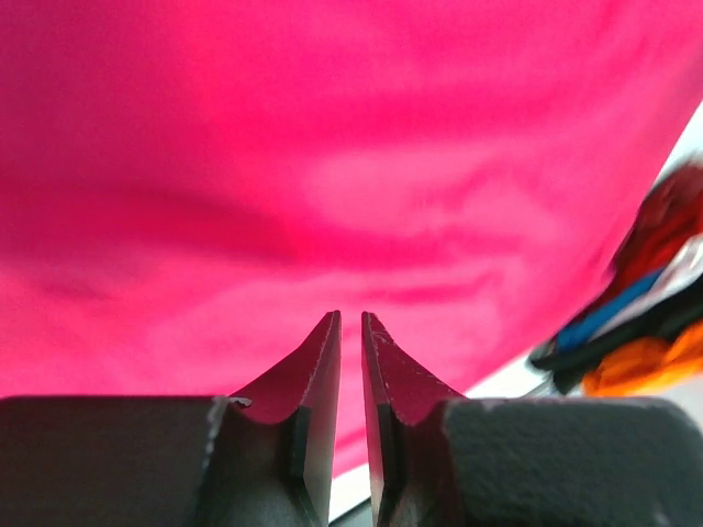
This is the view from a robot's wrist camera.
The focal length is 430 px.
closer to camera (the spot at (523, 77) vs the spot at (67, 45)) = The spot at (67, 45)
the spot at (200, 295) → the spot at (650, 177) length = 37 cm
farther of the spot at (370, 242) and the spot at (350, 432) = The spot at (350, 432)
closest to lens, the spot at (389, 485) or the spot at (650, 177) = The spot at (389, 485)
depth to the spot at (200, 295) = 16 cm
